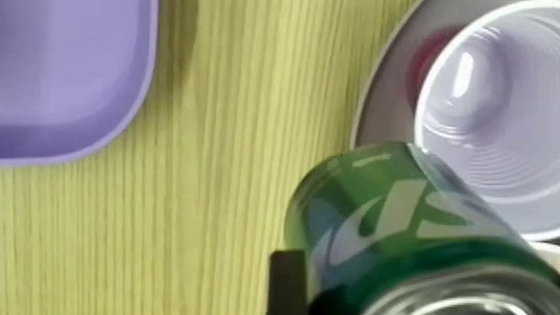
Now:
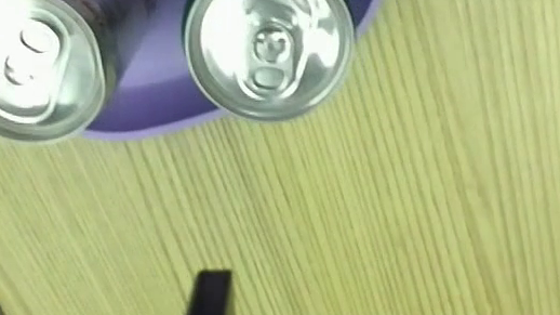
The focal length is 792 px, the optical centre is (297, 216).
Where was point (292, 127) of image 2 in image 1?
[39, 200]
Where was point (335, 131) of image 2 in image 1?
[75, 217]
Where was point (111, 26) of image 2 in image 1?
out of view
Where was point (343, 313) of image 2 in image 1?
out of view
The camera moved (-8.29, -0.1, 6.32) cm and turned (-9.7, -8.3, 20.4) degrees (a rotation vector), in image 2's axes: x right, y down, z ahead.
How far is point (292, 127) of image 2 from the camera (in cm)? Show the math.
In image 1: (39, 200)
Lens distortion: small
Without the rotation = (39, 200) rotated by (9.7, 8.3, -20.4) degrees = (144, 139)
Disparity in x = 144 - 292 = -148 px
Pixels from centre = 144 - 297 = -153 px
Depth = (focal length × move right - pixels from centre × move ahead) / disparity = (792 × (-8.29) - (-153) × 6.32) / (-148) = (-6565.68 - (-966.96)) / (-148) = -5598.72 / (-148) = 37.8 cm
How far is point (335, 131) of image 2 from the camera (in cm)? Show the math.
In image 1: (75, 217)
Lens distortion: small
Without the rotation = (75, 217) rotated by (9.7, 8.3, -20.4) degrees = (182, 142)
Disparity in x = 182 - 335 = -153 px
Pixels from centre = 182 - 297 = -115 px
Depth = (focal length × move right - pixels from centre × move ahead) / disparity = (792 × (-8.29) - (-115) × 6.32) / (-153) = (-6565.68 - (-726.8)) / (-153) = -5838.88 / (-153) = 38.2 cm
